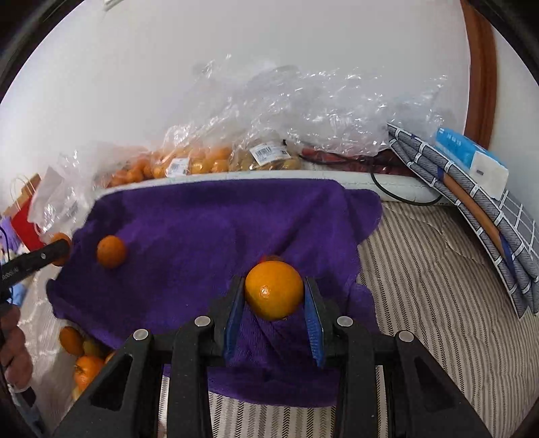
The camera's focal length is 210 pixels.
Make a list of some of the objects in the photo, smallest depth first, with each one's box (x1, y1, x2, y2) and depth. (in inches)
1. purple towel: [47, 179, 382, 407], 8.4 in
2. clear plastic bag: [163, 62, 445, 170], 10.9 in

